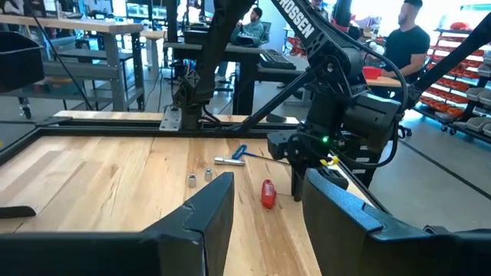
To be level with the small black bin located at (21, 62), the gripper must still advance 0.19 m.
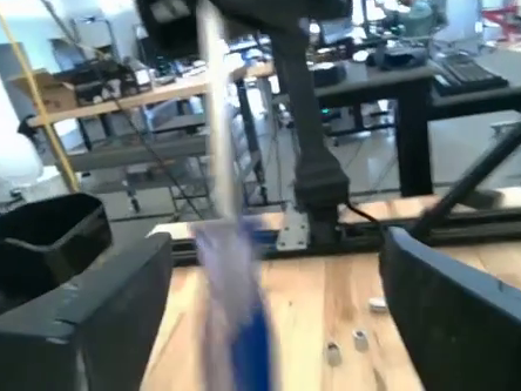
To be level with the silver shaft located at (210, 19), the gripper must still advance 0.07 m.
